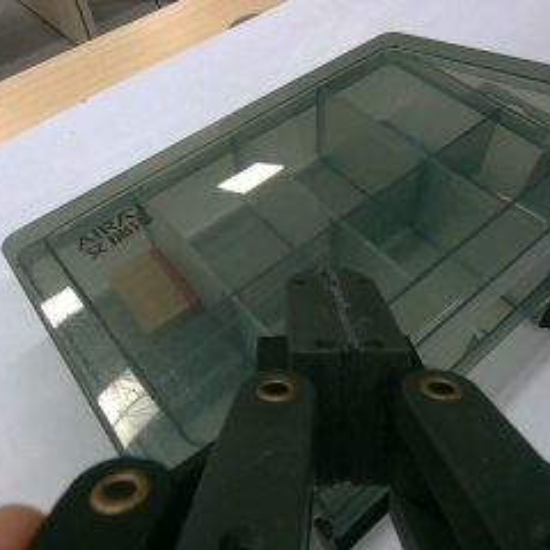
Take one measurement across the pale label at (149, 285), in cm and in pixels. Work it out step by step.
Actual size ≈ 2.9 cm
Endpoints: (133, 260), (172, 320)
Apparent size = √((172 - 133)² + (320 - 260)²) = 72 px
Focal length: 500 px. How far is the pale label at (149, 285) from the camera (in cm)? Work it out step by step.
Distance = focal length × actual size / apparent size = 500 × 2.9 / 72 = 20.1 cm
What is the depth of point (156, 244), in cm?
20.0
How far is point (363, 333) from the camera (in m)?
0.083
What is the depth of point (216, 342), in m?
0.186
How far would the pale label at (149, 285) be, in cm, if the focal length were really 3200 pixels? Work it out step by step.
Distance = focal length × actual size / apparent size = 3200 × 2.9 / 72 = 128.9 cm
